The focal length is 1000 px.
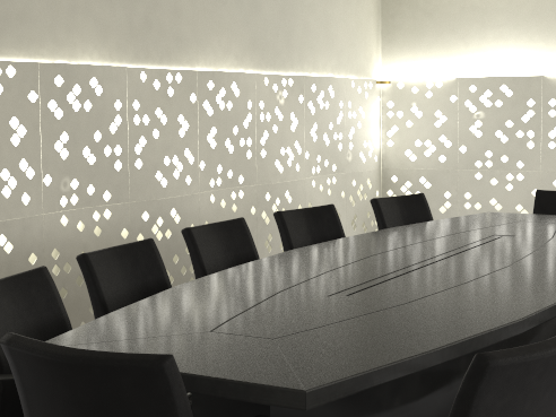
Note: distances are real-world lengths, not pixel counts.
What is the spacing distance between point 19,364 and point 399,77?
5742mm

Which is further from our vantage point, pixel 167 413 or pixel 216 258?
pixel 216 258

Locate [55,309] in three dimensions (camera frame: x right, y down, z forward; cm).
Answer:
(-63, 29, 287)

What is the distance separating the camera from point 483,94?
6.97 m

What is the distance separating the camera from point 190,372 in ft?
6.89

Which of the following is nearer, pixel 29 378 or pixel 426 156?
pixel 29 378

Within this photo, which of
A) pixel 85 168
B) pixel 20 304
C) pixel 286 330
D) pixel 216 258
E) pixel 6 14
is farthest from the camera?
pixel 85 168

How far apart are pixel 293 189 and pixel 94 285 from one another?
10.4 ft

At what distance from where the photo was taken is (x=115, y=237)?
4.78m

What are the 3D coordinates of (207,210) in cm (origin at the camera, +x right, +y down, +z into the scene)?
(-38, 1, 546)

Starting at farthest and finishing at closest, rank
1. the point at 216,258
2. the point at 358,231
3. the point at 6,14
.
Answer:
1. the point at 358,231
2. the point at 6,14
3. the point at 216,258

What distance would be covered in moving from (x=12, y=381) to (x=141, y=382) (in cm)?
86

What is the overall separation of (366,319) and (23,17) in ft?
7.85

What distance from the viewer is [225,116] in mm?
5547

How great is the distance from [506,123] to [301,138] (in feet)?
5.42

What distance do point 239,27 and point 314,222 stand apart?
1664mm

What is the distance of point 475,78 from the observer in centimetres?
699

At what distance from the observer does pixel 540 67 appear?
6.90 meters

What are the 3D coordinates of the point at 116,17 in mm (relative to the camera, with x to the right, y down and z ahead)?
(-772, -917, 4806)

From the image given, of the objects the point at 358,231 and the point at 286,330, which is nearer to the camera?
the point at 286,330

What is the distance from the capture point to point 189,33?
5.33 metres

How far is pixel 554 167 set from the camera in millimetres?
6771

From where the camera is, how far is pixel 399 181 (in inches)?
289
